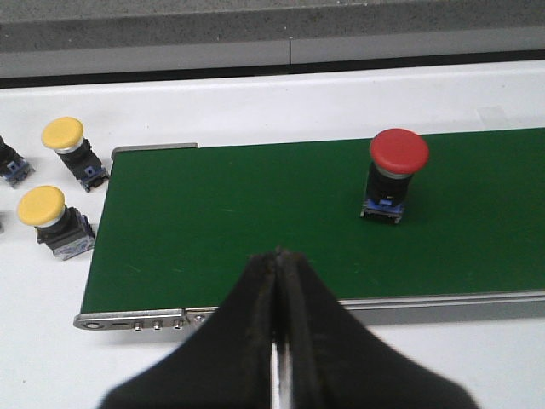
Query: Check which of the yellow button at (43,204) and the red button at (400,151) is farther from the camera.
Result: yellow button
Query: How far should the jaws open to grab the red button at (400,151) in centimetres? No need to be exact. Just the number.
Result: 4
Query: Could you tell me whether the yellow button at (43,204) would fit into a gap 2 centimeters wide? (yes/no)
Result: no
